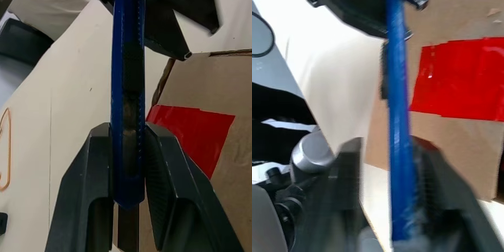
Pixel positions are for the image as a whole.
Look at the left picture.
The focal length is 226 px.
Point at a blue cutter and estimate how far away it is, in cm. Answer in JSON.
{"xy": [126, 93], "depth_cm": 8.9}
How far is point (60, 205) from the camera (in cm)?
6.0
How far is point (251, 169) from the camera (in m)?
0.12
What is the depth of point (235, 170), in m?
0.12
